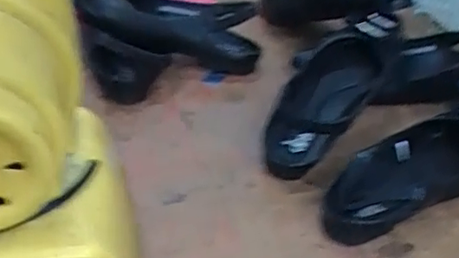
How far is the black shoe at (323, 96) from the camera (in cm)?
57.4
